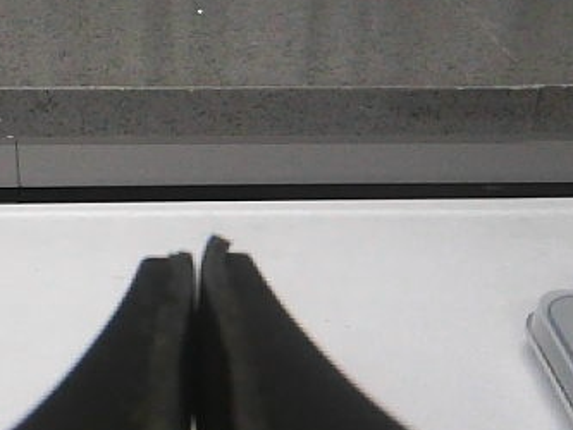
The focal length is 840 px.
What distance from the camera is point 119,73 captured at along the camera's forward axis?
0.591m

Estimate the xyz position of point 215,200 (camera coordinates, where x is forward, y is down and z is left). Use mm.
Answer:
(650, -11, 54)

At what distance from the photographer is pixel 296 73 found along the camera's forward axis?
60.8cm

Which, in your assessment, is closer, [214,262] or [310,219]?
[214,262]

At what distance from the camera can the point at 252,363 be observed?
0.296ft

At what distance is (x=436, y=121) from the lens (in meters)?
0.615

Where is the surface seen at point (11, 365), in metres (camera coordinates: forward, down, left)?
(0.476, 0.085, 0.155)

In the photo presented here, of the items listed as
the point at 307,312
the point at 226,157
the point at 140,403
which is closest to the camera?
the point at 140,403

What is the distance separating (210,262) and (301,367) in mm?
34

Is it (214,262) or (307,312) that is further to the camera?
(307,312)

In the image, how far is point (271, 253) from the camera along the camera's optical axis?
1.912 feet

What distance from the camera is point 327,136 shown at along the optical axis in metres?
0.614

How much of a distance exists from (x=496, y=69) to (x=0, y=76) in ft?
1.182

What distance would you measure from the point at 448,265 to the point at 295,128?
13.9 cm

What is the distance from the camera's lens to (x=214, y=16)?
0.701 meters

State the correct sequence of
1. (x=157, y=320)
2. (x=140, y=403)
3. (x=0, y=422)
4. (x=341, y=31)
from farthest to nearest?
(x=341, y=31) > (x=0, y=422) > (x=157, y=320) > (x=140, y=403)

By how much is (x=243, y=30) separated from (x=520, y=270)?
0.277m

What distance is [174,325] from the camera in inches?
4.04

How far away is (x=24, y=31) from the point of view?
647 mm

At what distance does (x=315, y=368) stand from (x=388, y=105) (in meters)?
0.526

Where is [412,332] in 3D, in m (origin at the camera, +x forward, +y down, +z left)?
(0.528, 0.069, -0.074)

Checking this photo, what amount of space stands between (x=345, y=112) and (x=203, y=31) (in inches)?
5.78

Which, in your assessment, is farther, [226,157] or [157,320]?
[226,157]
